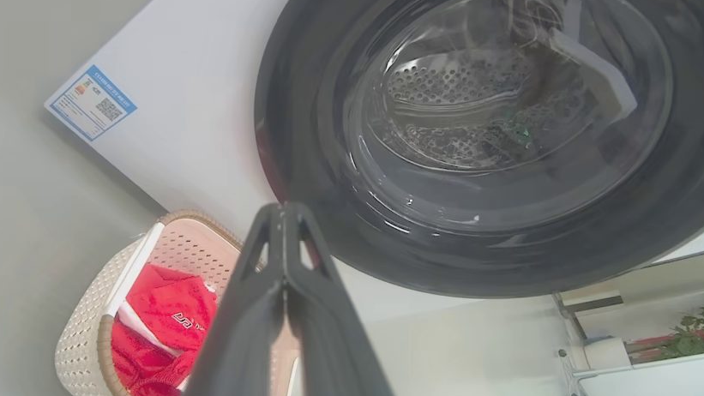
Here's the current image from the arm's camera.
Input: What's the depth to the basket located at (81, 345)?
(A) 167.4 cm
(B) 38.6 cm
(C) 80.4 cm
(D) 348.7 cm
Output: B
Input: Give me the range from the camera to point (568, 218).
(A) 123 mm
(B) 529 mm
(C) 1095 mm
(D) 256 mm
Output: B
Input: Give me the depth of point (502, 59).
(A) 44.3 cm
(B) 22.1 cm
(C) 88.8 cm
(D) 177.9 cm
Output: A
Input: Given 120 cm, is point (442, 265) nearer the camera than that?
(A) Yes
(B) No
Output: A
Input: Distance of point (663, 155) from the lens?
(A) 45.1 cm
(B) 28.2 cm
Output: A
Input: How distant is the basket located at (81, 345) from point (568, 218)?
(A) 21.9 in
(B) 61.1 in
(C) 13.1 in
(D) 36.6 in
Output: A
